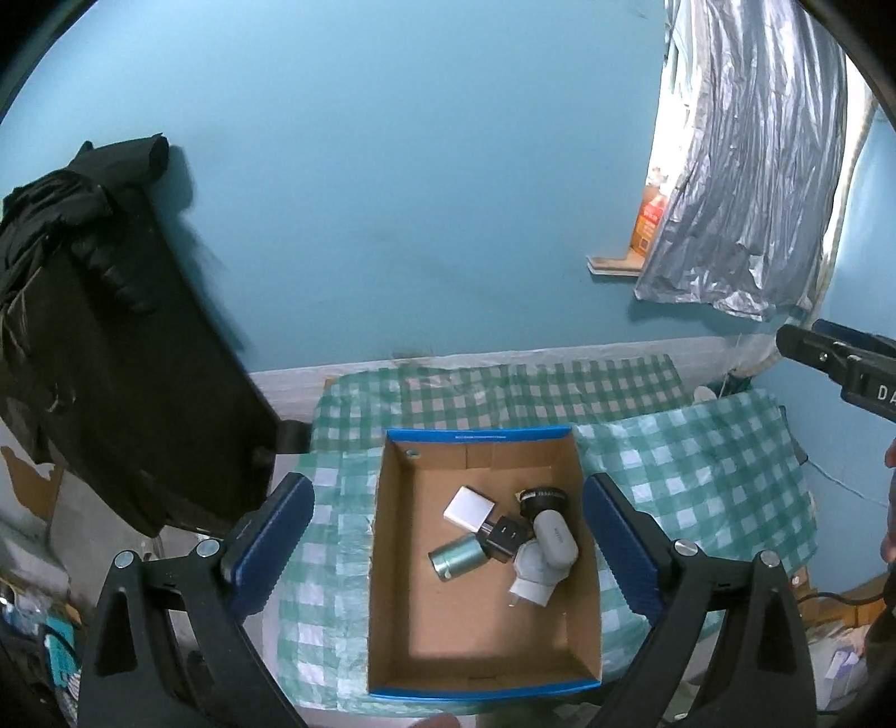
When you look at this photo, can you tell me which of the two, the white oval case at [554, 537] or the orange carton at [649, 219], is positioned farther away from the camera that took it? the orange carton
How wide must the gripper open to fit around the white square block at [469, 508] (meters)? 0.052m
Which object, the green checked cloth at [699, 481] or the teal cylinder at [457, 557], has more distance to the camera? the green checked cloth
